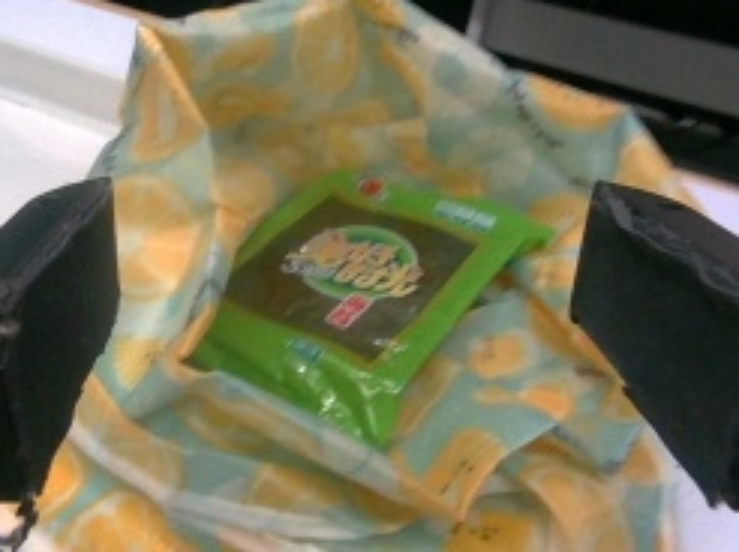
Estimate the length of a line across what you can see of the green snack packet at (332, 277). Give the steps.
True span: about 9.7 cm
Edge pixels: (250, 240), (450, 331)
Apparent span = sqrt((450 - 250)^2 + (331 - 240)^2) = 220 px
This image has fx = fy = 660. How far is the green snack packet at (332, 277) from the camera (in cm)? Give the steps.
Depth = focal length * true span / apparent span = 660 * 9.7 / 220 = 29.1 cm
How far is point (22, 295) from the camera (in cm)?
6.5
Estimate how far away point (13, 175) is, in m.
0.363
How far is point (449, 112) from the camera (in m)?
0.299
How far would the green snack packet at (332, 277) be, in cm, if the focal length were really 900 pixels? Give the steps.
Depth = focal length * true span / apparent span = 900 * 9.7 / 220 = 39.7 cm
